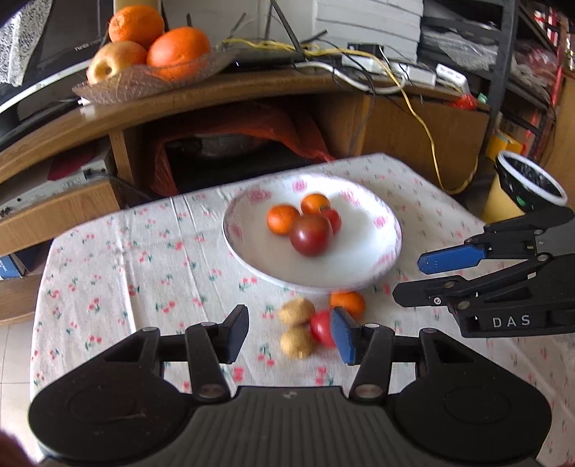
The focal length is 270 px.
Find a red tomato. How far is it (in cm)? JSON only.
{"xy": [320, 320], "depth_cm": 19.0}
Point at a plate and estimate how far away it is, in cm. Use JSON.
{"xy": [364, 250], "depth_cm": 27.0}
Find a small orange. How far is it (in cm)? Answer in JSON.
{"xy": [280, 219], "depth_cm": 26.7}
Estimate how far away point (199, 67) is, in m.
0.252
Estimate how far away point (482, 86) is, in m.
0.812
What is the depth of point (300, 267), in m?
0.253
